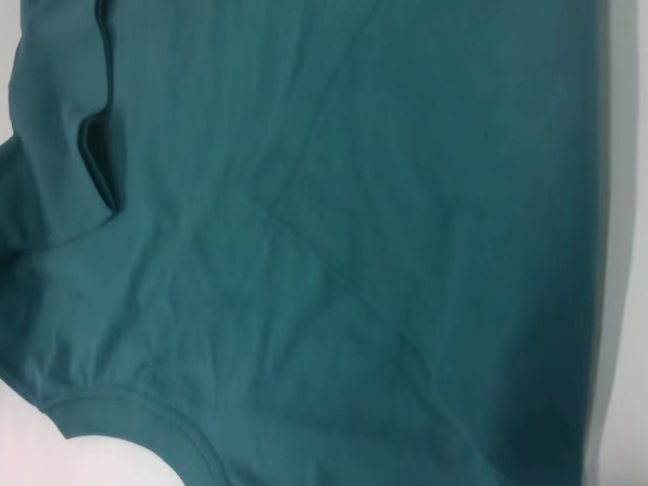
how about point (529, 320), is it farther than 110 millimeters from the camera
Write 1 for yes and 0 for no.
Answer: 1
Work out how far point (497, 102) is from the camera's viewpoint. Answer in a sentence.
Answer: From the viewpoint of this photo, point (497, 102) is 222 millimeters away.
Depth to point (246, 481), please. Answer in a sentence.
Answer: From where the picture was taken, point (246, 481) is about 286 millimeters away.
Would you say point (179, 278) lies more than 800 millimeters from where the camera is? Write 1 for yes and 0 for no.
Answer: 0
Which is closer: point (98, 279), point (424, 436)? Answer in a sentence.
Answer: In the comparison between point (98, 279) and point (424, 436), the closer to the camera is point (424, 436).
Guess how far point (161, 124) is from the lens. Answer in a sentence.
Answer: The camera sees point (161, 124) at a depth of 364 millimeters.
